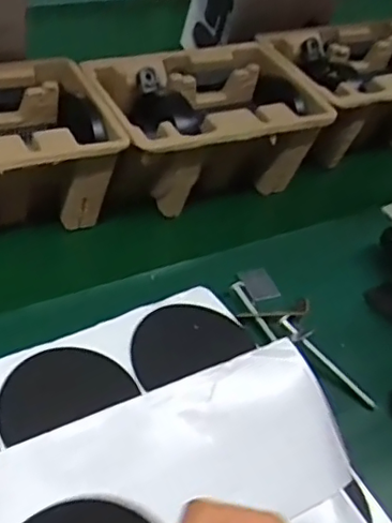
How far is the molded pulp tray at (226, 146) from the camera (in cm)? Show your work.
Edge pixels: (112, 110), (335, 111)
True size ≈ 23.2 cm
Size in pixels = √((335 - 112)² + (111 - 110)²) = 223 px
Focal length ≈ 620 px
Depth = focal length · true size / size in pixels = 620 · 23.2 / 223 = 64.5 cm
